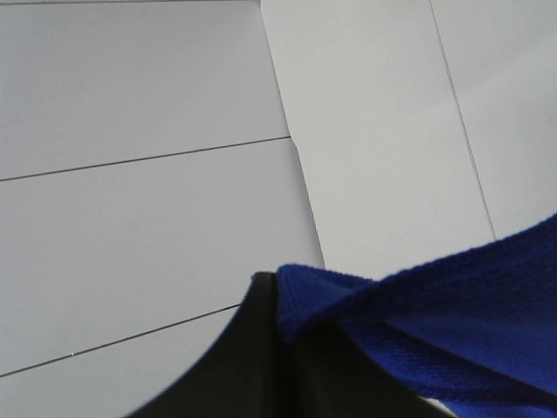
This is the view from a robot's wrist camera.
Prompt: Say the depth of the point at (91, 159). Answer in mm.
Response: 942

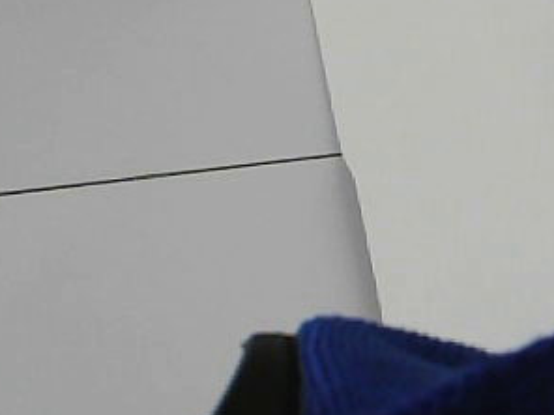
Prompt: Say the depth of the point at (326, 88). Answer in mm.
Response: 1170

